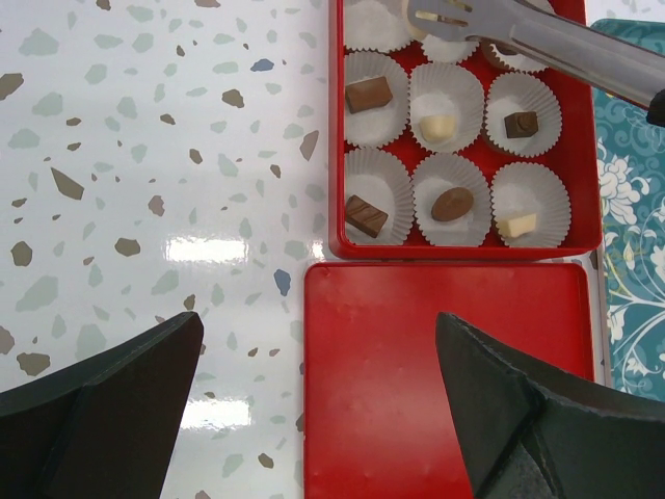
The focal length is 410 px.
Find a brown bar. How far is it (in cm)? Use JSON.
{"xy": [368, 218], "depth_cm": 32.2}
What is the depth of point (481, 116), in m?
0.331
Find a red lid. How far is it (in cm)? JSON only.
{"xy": [379, 431], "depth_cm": 32.4}
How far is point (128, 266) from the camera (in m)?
0.312
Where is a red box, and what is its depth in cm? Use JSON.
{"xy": [572, 158], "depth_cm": 33.1}
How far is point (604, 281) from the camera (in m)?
0.349
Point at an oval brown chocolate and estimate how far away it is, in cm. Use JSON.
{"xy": [453, 203], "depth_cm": 32.9}
